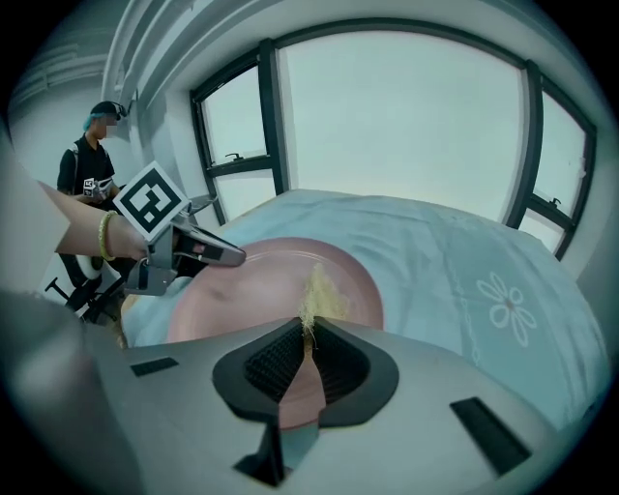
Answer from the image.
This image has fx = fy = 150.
Input: Which one is less deep in the scene, point 392,139 or point 275,315?
Output: Point 275,315
Input: Point to the thin yellow sponge.
Output: 320,295
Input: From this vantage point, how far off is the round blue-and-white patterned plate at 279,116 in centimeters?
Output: The camera can't see the round blue-and-white patterned plate from here.
